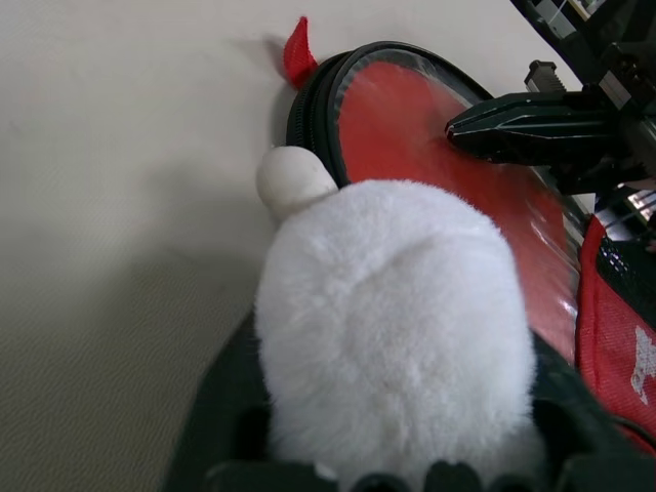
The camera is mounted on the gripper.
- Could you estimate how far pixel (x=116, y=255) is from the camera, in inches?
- Approximately 3.9 inches.
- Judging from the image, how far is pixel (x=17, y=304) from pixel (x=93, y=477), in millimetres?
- 39 millimetres or so.
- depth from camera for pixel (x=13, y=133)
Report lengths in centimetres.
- Estimated at 10.0 centimetres.
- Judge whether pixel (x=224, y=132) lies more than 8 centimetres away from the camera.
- yes
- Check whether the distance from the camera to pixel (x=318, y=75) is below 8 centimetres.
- no
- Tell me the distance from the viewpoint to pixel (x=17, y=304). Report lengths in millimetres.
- The camera is 84 millimetres from pixel (x=17, y=304).
